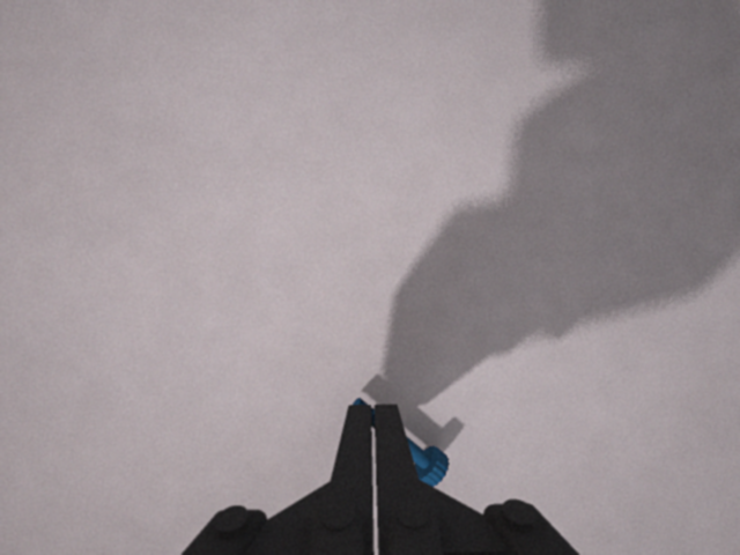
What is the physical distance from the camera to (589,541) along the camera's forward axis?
119 mm

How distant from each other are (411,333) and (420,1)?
10.2 centimetres

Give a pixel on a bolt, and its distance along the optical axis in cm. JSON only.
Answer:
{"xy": [426, 460], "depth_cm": 10.1}

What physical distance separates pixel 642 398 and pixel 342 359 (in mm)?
103

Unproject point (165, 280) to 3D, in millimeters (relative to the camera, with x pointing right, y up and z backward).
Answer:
(-50, -1, -95)

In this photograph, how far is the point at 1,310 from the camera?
0.281ft

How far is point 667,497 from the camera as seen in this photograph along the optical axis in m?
0.129

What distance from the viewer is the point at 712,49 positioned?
152 millimetres

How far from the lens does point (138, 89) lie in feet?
0.317

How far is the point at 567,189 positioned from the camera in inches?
5.04

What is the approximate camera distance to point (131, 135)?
9.5 centimetres

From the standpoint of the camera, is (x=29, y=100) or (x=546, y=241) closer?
(x=29, y=100)

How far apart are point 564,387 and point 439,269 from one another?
0.056 meters

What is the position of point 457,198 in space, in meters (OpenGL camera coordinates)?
(0.027, 0.024, -0.117)

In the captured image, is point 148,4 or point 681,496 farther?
point 681,496

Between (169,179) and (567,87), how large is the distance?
12.9 cm

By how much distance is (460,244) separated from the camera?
0.382 ft
